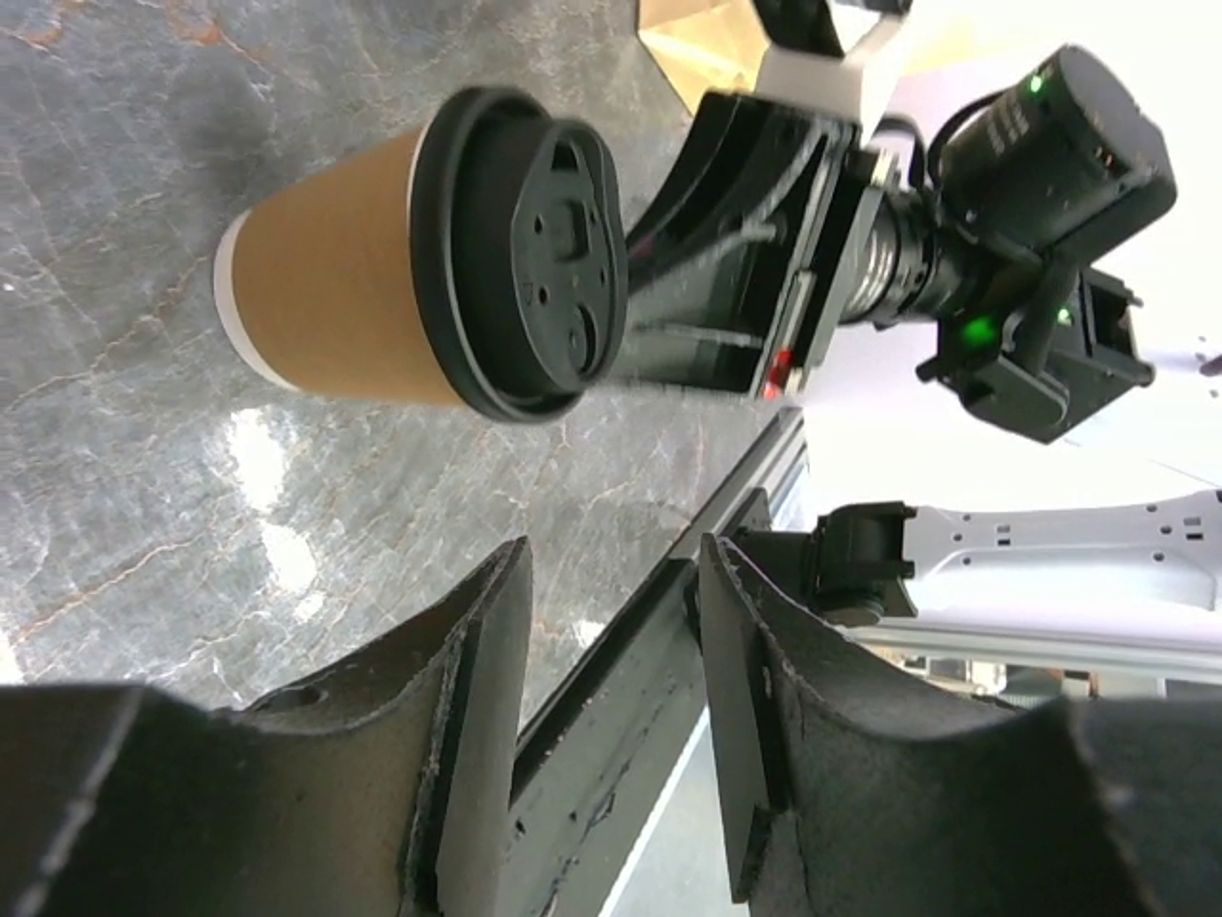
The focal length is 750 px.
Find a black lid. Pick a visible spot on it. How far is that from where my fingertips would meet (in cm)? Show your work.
Where the fingertips would meet: pixel (613, 555), depth ≈ 14.9 cm
Black lid: pixel (520, 256), depth ≈ 16.8 cm
Ahead = object depth - fingertip depth = 16.8 - 14.9 = 1.9 cm
Right of the fingertips ≈ -2.1 cm
Down from the fingertips ≈ -6.4 cm
Distance = √(ahead² + right² + down²) = √(1.9² + (-2.1)² + (-6.4)²) = 7.0 cm
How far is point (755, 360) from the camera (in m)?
0.275
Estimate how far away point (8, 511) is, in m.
0.173
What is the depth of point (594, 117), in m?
0.434
